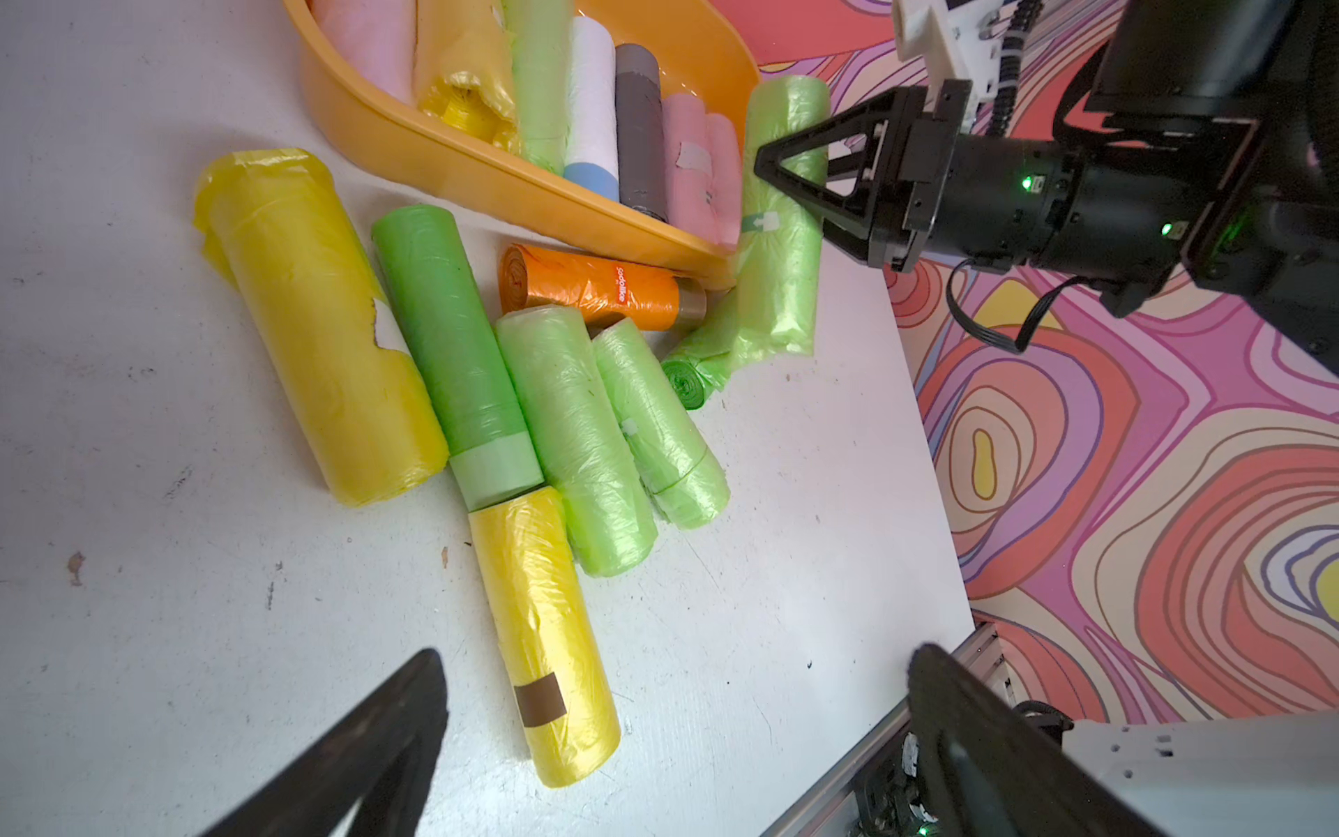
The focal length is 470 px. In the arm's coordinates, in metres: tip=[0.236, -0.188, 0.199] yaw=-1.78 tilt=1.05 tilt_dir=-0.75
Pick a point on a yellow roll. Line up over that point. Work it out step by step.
Yellow roll: at (546, 640)
Spot straight below the gripper: (416, 636)
Error right in the image: about 0.047 m
Error up in the image: about -0.002 m
Image right, in the arm's axes = (cos(yaw), sin(yaw)) = (cos(-1.78), sin(-1.78)) = (-0.208, -0.978)
Image up, in the arm's axes = (-sin(yaw), cos(yaw)) = (0.978, -0.208)
Move = error right * image right + error up * image up = 0.047 * (-0.208, -0.978) + (-0.002) * (0.978, -0.208) = (-0.012, -0.046) m
Goal = tip + move = (0.236, -0.188) + (-0.012, -0.046) = (0.224, -0.234) m
Distance to move = sqrt((-0.012)^2 + (-0.046)^2) = 0.048 m
Already lined up (within 0.02 m)? 0.048 >= 0.02, so no
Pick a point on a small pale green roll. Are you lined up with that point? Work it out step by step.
Small pale green roll: at (681, 472)
Spot straight below the gripper: (416, 636)
Error right in the image: about 0.128 m
Error up in the image: about 0.087 m
Image right, in the arm's axes = (cos(yaw), sin(yaw)) = (cos(-1.78), sin(-1.78)) = (-0.208, -0.978)
Image up, in the arm's axes = (-sin(yaw), cos(yaw)) = (0.978, -0.208)
Move = error right * image right + error up * image up = 0.128 * (-0.208, -0.978) + 0.087 * (0.978, -0.208) = (0.058, -0.143) m
Goal = tip + move = (0.236, -0.188) + (0.058, -0.143) = (0.294, -0.331) m
Distance to move = sqrt(0.058^2 + (-0.143)^2) = 0.154 m
Lined up (within 0.02 m)? 0.154 >= 0.02, so no
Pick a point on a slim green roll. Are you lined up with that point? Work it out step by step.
Slim green roll: at (429, 277)
Spot straight below the gripper: (416, 636)
Error right in the image: about -0.032 m (as if seen from straight overhead; perspective puts the point's pixel right of the landing spot)
Error up in the image: about 0.156 m
Image right, in the arm's axes = (cos(yaw), sin(yaw)) = (cos(-1.78), sin(-1.78)) = (-0.208, -0.978)
Image up, in the arm's axes = (-sin(yaw), cos(yaw)) = (0.978, -0.208)
Move = error right * image right + error up * image up = -0.032 * (-0.208, -0.978) + 0.156 * (0.978, -0.208) = (0.159, -0.001) m
Goal = tip + move = (0.236, -0.188) + (0.159, -0.001) = (0.395, -0.189) m
Distance to move = sqrt(0.159^2 + (-0.001)^2) = 0.159 m
Lined up (within 0.02 m)? 0.159 >= 0.02, so no
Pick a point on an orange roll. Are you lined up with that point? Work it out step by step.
Orange roll: at (611, 289)
Spot straight below the gripper: (416, 636)
Error right in the image: about 0.070 m
Error up in the image: about 0.193 m
Image right, in the arm's axes = (cos(yaw), sin(yaw)) = (cos(-1.78), sin(-1.78)) = (-0.208, -0.978)
Image up, in the arm's axes = (-sin(yaw), cos(yaw)) = (0.978, -0.208)
Move = error right * image right + error up * image up = 0.070 * (-0.208, -0.978) + 0.193 * (0.978, -0.208) = (0.174, -0.109) m
Goal = tip + move = (0.236, -0.188) + (0.174, -0.109) = (0.410, -0.297) m
Distance to move = sqrt(0.174^2 + (-0.109)^2) = 0.205 m
Lined up (within 0.02 m)? 0.205 >= 0.02, so no
